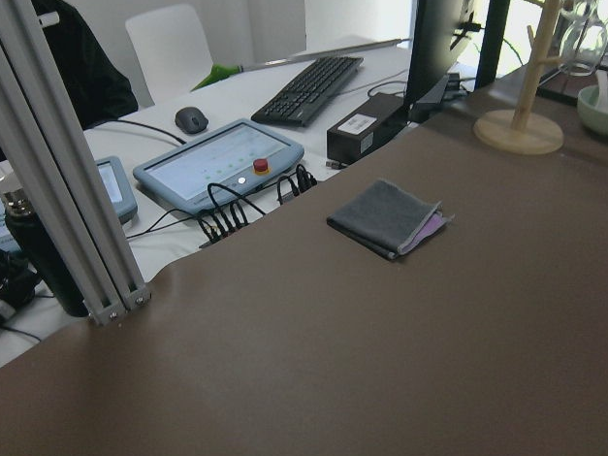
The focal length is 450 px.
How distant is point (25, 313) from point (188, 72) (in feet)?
4.933

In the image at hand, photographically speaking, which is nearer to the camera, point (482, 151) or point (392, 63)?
point (482, 151)

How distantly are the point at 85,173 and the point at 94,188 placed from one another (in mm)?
18

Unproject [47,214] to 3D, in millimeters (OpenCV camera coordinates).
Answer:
(-233, -12, 409)

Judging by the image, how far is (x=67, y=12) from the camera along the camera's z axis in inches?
47.03

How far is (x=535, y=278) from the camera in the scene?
0.540 metres

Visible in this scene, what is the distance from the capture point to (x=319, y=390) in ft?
1.450

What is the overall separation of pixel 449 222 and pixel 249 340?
32.2cm

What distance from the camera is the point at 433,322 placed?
1.635 ft

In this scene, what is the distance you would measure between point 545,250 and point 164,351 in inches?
18.85

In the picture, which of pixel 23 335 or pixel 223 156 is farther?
pixel 223 156

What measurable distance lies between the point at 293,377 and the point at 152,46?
5.730ft

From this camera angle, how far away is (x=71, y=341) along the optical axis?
49.8 centimetres

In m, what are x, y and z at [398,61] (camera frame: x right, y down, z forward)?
(0.285, -0.504, 1.371)

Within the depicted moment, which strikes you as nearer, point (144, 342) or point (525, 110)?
point (144, 342)

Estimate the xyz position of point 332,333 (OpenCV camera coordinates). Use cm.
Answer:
(3.1, 11.5, 49.3)

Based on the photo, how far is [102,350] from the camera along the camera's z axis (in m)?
0.487

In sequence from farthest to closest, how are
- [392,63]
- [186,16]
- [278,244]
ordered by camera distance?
[186,16] > [392,63] > [278,244]

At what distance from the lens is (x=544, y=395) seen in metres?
0.428

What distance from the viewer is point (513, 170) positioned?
717 millimetres

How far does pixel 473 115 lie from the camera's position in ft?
2.839

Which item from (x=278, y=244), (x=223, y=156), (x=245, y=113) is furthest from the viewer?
(x=245, y=113)

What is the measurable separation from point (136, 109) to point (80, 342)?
3.384 ft
